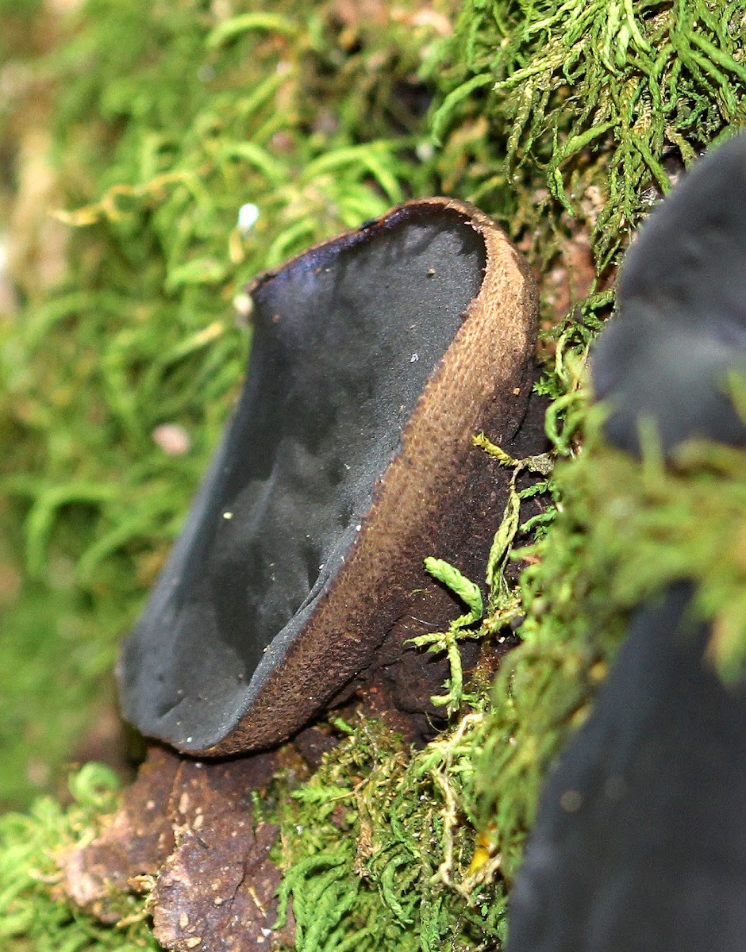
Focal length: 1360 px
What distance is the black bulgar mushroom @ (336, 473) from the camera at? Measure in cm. 8.8cm
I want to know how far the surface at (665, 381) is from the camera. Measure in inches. 2.7in
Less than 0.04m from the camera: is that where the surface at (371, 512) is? no
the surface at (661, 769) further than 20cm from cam no
